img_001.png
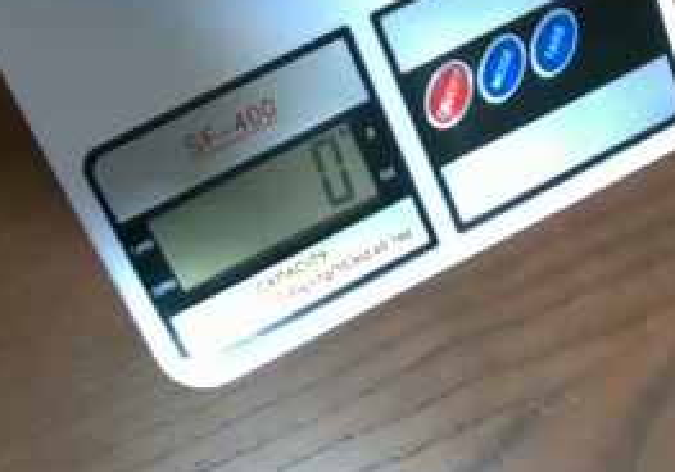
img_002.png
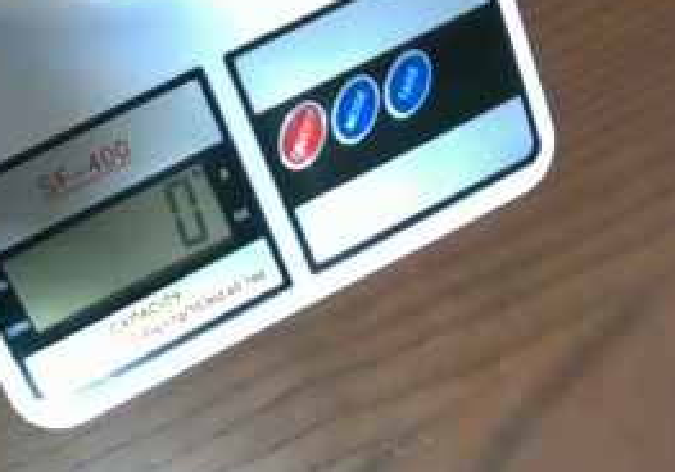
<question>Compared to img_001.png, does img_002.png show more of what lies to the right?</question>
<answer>yes</answer>
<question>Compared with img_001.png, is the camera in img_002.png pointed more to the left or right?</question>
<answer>right</answer>
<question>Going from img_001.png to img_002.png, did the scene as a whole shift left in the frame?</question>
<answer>yes</answer>
